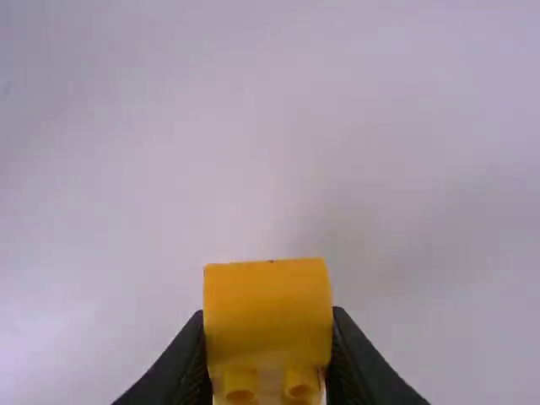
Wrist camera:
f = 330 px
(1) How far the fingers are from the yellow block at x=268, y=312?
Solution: 18mm.
